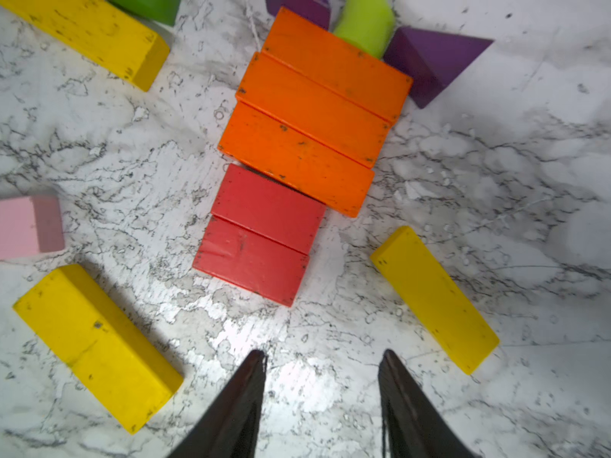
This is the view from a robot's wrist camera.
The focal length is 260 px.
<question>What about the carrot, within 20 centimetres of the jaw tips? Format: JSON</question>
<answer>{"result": true}</answer>
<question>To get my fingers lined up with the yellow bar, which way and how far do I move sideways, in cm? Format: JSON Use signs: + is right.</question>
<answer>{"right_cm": 6.5}</answer>
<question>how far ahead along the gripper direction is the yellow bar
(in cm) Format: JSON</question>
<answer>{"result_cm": 5.8}</answer>
